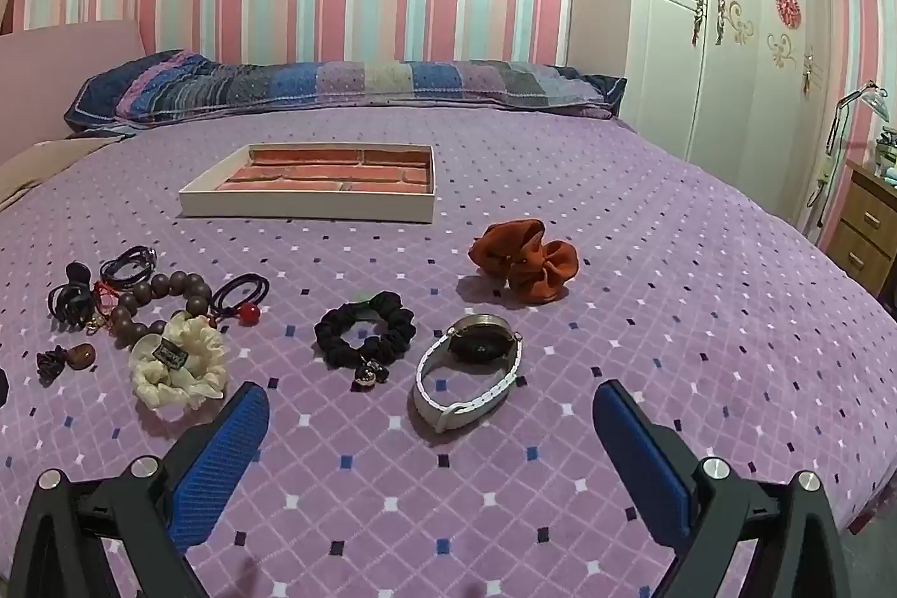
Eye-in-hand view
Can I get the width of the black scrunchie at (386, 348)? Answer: About 6.4 cm.
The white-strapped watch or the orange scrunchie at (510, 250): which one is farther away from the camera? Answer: My answer is the orange scrunchie.
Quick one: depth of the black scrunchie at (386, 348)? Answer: Roughly 24.6 cm from the viewpoint.
